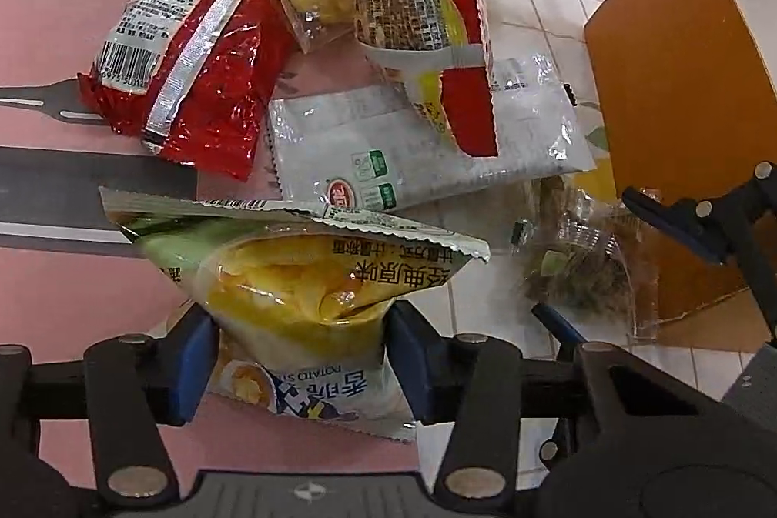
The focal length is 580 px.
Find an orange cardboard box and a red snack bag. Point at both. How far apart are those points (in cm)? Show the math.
Orange cardboard box: pixel (722, 68), depth ≈ 20.9 cm
Red snack bag: pixel (183, 75), depth ≈ 21.9 cm
Offset in the image plane ≈ 23.8 cm
Depth offset = 21.9 − 20.9 = 1.0 cm
Distance = √(offset in the image plane² + depth offset²) = √(23.8² + 1.0²) = 23.8 cm
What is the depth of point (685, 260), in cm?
21.6
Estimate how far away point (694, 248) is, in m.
0.171
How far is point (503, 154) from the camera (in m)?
0.228
